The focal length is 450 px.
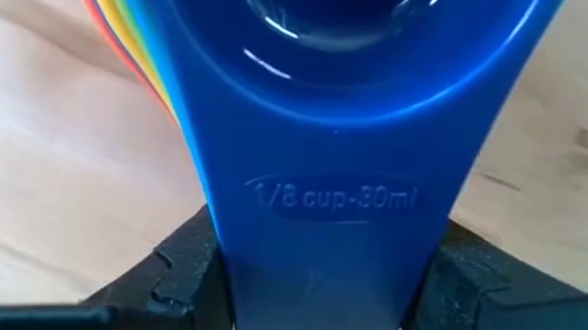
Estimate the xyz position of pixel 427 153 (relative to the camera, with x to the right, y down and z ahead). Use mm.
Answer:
(19, -2, 66)

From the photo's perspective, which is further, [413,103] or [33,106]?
[33,106]

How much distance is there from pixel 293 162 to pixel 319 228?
0.01 metres

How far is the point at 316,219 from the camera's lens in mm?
73

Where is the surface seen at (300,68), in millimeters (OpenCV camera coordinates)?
(1, -14, 66)

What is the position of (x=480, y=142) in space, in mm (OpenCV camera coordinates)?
(27, -3, 66)

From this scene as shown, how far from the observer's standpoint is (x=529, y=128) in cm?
14.2

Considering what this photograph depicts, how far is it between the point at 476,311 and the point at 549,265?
12.0 cm

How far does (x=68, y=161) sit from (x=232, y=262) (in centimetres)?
9.5

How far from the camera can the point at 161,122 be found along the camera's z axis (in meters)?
0.14

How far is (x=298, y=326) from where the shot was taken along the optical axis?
9.1 centimetres

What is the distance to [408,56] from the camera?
0.07 metres

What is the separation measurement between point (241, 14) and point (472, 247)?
0.178ft

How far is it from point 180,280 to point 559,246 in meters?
0.14

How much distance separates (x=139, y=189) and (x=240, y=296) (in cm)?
7.9

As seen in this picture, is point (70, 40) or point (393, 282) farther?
point (70, 40)

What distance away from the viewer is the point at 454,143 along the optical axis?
0.07 meters

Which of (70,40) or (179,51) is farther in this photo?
(70,40)

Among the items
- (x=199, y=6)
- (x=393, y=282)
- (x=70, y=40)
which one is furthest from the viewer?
(x=70, y=40)

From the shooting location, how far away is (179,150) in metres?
0.14

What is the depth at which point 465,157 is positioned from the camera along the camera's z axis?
0.07 metres

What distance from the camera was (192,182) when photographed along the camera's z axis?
0.487 feet

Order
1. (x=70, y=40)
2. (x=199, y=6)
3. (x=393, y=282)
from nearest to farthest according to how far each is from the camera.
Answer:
1. (x=199, y=6)
2. (x=393, y=282)
3. (x=70, y=40)
